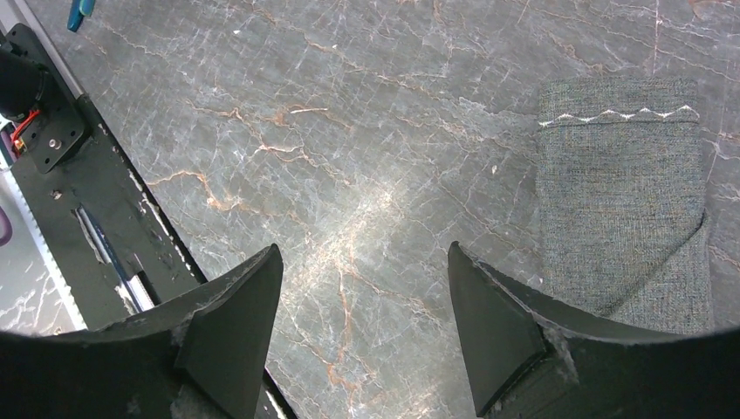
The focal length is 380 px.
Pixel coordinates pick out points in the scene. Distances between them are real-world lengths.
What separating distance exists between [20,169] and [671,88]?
1.895 ft

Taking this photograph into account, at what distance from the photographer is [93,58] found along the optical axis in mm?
404

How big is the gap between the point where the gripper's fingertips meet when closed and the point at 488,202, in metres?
0.141

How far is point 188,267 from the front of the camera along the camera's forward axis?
1.055 ft

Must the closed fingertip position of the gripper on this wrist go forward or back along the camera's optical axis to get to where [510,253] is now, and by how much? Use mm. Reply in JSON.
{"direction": "forward", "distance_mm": 101}

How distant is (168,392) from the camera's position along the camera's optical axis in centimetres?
6.5

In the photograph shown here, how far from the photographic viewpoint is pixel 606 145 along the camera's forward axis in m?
0.219

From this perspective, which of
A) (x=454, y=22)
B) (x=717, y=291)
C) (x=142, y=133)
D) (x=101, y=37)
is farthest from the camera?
(x=101, y=37)

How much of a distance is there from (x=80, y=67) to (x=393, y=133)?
36.7 cm

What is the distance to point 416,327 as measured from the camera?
259 millimetres

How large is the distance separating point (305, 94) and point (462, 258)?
0.237 meters

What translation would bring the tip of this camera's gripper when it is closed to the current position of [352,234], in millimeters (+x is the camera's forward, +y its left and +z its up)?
(135, 10, -1)

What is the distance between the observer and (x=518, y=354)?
0.259 feet

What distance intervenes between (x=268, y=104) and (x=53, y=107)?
0.253 metres

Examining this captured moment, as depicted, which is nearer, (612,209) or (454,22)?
(612,209)

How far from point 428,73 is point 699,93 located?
0.567ft

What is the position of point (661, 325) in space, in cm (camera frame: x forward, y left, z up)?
(19.9, -15.7, -6.1)

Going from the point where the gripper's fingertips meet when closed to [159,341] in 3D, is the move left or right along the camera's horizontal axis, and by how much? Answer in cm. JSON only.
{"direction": "left", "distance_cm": 3.3}

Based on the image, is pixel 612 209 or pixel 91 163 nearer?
pixel 612 209

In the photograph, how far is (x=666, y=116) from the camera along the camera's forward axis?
0.215m

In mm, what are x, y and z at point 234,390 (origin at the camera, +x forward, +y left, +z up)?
(96, 34, -46)

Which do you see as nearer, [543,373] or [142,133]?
[543,373]

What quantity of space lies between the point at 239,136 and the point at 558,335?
31.5 centimetres

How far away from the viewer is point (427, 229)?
0.269 metres

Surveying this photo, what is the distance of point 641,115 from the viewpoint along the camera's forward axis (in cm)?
21.6

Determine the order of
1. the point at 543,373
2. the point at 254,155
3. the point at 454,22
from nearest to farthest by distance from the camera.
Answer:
the point at 543,373
the point at 454,22
the point at 254,155

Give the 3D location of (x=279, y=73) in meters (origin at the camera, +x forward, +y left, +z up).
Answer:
(0.329, 0.077, 0.120)
